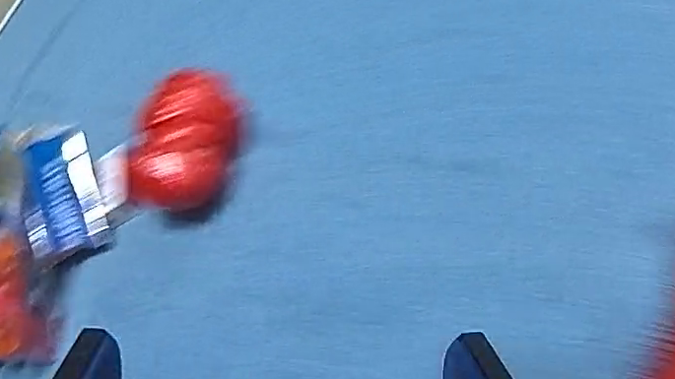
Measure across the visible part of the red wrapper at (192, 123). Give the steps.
Real size ≈ 7.2 cm
Edge pixels: (163, 210), (210, 73)
Size in pixels = sqrt((210 - 163)^2 + (210 - 73)^2) = 145 px
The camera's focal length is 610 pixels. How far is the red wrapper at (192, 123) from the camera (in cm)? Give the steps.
Depth = focal length * real size / size in pixels = 610 * 7.2 / 145 = 30.3 cm
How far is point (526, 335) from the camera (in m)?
0.177
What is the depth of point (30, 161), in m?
0.342
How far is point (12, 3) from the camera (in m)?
0.840
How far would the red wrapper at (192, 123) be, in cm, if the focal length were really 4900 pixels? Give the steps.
Depth = focal length * real size / size in pixels = 4900 * 7.2 / 145 = 243.3 cm
